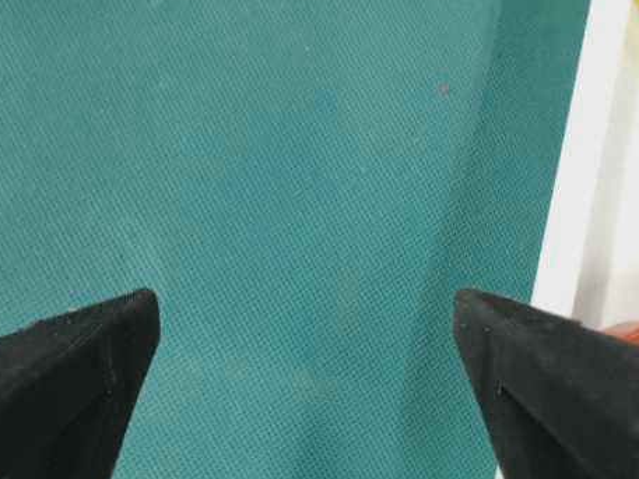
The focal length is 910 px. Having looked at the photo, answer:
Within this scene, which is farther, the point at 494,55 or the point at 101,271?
the point at 494,55

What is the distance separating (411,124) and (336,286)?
0.05m

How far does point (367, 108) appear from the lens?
26.5 centimetres

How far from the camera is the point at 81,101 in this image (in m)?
0.24

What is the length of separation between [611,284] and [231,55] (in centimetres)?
13.1

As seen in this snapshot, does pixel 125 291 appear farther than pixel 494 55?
No

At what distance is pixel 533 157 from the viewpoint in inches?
10.88

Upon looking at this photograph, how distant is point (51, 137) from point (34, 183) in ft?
0.04

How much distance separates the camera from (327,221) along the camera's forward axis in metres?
0.26

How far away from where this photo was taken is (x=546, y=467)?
124mm

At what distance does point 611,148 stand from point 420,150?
62 millimetres

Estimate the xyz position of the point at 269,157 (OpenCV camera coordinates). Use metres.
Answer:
(-0.014, -0.023, 0.255)

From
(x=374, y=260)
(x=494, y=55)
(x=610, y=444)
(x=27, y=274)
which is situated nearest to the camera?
(x=610, y=444)

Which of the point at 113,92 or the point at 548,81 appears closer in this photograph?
the point at 113,92

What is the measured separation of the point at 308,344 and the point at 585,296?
0.09 metres

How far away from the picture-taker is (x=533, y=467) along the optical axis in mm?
124

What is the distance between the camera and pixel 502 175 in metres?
0.27

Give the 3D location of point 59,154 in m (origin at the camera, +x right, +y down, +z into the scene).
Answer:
(-0.069, -0.022, 0.240)

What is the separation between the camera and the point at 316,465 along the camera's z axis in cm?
24.4

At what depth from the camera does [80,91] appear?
0.24 metres

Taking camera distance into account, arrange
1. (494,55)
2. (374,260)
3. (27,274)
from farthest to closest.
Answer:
(494,55)
(374,260)
(27,274)

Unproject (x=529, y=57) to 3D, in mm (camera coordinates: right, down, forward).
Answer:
(64, -55, 281)

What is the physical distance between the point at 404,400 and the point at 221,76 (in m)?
0.10
